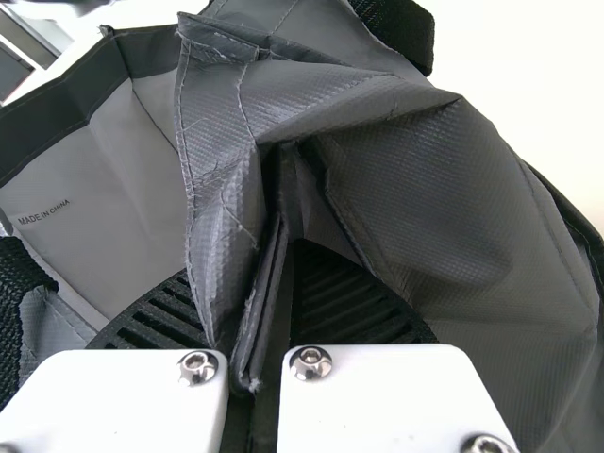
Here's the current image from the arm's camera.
distance camera to the spot at pixel (478, 101) - 0.486 m
the spot at pixel (455, 60) z-depth - 0.456 m
more distant of the spot at pixel (542, 39) / the spot at pixel (461, 75) - The spot at pixel (461, 75)
distance from camera to the spot at pixel (500, 89) - 0.445 m
the spot at pixel (517, 130) / the spot at pixel (455, 60) distance - 0.120 m
depth reading for the spot at pixel (492, 41) - 0.399 m
